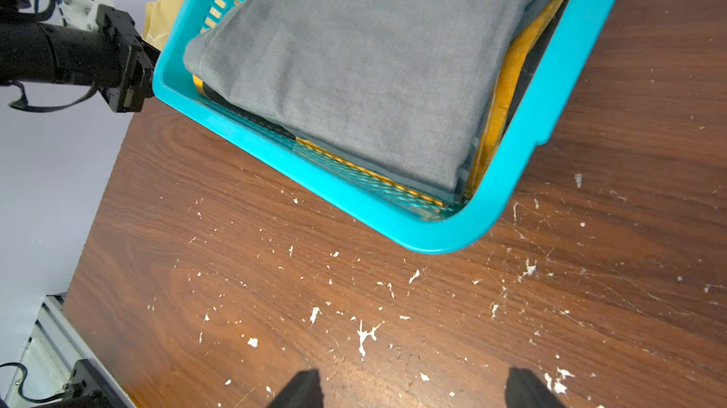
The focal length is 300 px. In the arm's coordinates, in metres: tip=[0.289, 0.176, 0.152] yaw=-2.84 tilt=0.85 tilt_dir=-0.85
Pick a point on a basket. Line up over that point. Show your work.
Basket: at (432, 229)
Going straight down, the gripper lands at: (474, 348)
Error right in the image ≈ 0.005 m, after correcting for the viewing angle (in raw pixels, the point is left of the landing spot)
Error up in the image ≈ 0.056 m
Image right, in the arm's axes = (cos(yaw), sin(yaw)) = (cos(-2.84), sin(-2.84)) = (-0.955, -0.297)
Image up, in the arm's axes = (-sin(yaw), cos(yaw)) = (0.297, -0.955)
Move = error right · image right + error up · image up = 0.005 · (-0.955, -0.297) + 0.056 · (0.297, -0.955) = (0.012, -0.055) m
Target = tip + move = (0.289, 0.176) + (0.012, -0.055) = (0.301, 0.121) m
Distance to move = √(0.012² + (-0.055)²) = 0.056 m
Lined up to begin with (within 0.02 m)? 0.056 ≥ 0.02, so no
